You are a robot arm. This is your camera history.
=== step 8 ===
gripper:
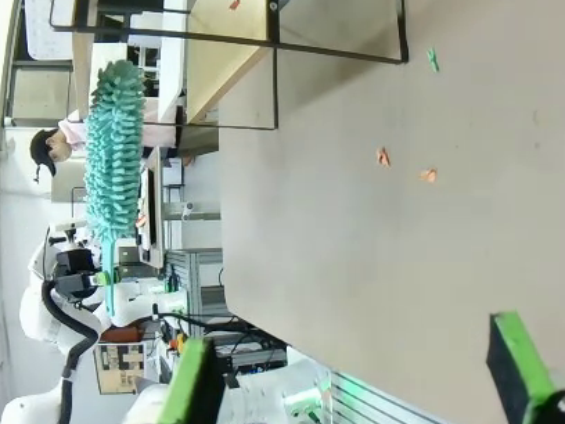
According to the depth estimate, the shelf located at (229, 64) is 56.5 cm from the camera.
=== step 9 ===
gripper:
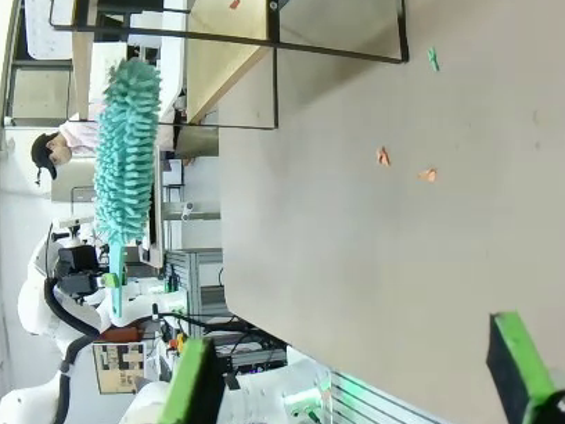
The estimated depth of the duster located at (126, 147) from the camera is 69.4 cm.
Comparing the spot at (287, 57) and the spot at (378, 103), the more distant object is the spot at (287, 57).
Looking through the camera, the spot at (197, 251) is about 267.2 cm away.
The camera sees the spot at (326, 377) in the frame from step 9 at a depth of 102.5 cm.
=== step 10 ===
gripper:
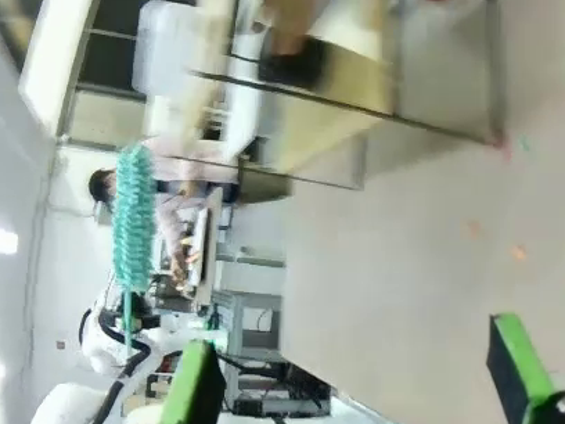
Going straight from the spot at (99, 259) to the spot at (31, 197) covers 106.6 cm.
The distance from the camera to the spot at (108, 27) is 461.2 cm.
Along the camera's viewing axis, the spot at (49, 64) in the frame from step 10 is 446.2 cm out.
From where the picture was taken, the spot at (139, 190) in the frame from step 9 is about 72.4 cm away.
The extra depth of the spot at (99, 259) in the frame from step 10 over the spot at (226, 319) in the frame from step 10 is 277.6 cm.
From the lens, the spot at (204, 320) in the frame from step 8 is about 252.5 cm away.
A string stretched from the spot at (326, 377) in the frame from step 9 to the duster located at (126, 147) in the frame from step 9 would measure 63.7 cm.
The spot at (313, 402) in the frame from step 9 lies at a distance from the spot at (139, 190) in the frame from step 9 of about 60.2 cm.
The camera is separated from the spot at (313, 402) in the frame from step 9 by 102.5 cm.
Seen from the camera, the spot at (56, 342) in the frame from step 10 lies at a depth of 529.7 cm.
